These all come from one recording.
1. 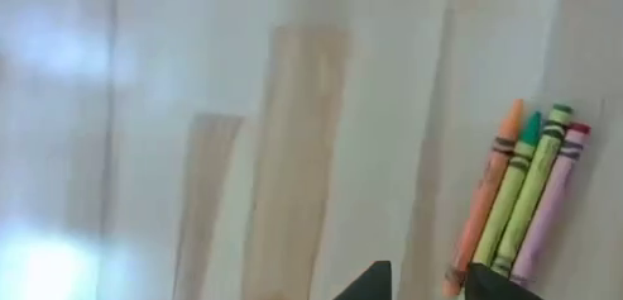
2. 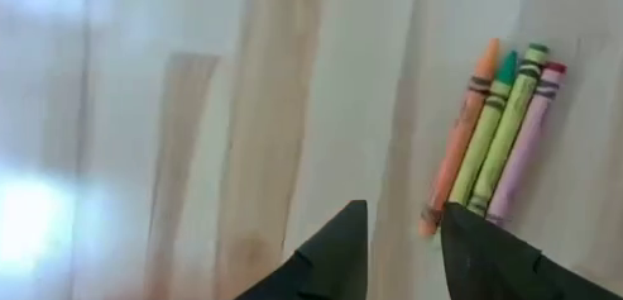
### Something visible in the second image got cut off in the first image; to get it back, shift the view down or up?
Down.

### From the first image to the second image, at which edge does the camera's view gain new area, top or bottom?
Bottom.

